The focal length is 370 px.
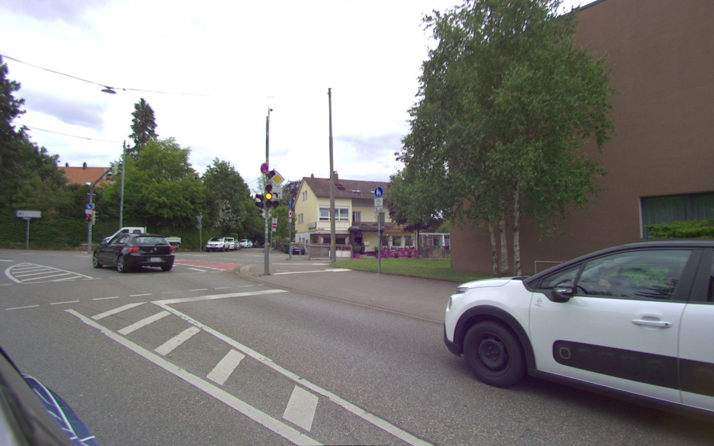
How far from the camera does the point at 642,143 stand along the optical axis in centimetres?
1265

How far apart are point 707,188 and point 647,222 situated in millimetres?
1914

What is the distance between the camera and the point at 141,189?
36.5m

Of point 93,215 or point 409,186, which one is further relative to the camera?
point 93,215

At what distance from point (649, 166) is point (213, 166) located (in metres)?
46.5

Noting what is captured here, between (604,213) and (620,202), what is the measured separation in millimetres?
647

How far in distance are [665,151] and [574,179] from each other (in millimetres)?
5528

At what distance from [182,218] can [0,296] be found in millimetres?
30294

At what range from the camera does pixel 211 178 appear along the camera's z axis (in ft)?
155

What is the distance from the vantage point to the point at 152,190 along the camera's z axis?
114ft

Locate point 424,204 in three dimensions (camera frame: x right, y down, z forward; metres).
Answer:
(2.22, -0.52, 11.24)

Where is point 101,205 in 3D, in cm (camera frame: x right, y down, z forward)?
(-2245, -143, 3329)

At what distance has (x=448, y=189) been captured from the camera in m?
12.9

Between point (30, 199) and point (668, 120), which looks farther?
point (30, 199)

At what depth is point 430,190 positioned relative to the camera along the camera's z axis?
11423 millimetres

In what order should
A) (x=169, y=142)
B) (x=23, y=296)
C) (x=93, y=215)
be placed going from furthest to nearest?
(x=169, y=142) → (x=93, y=215) → (x=23, y=296)

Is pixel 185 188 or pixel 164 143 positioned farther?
pixel 164 143

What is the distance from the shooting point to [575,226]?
46.2ft

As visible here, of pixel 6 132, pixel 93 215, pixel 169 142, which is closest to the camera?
pixel 93 215

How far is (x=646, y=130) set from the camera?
12584 mm

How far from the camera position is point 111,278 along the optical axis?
40.1 feet

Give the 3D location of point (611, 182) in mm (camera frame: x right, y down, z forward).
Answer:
(9296, -1367, 13289)

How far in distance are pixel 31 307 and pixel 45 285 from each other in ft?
11.1
